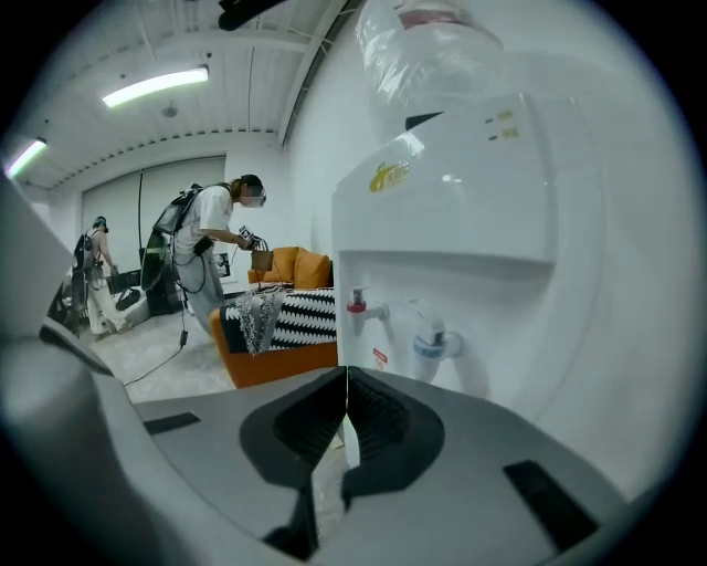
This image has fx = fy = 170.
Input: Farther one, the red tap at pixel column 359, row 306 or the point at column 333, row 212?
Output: the point at column 333, row 212
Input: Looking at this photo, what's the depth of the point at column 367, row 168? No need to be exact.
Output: approx. 16 cm
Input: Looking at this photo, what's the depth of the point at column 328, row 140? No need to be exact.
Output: approx. 95 cm
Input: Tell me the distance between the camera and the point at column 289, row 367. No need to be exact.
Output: approx. 65 cm
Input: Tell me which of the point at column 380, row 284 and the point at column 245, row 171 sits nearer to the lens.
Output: the point at column 380, row 284
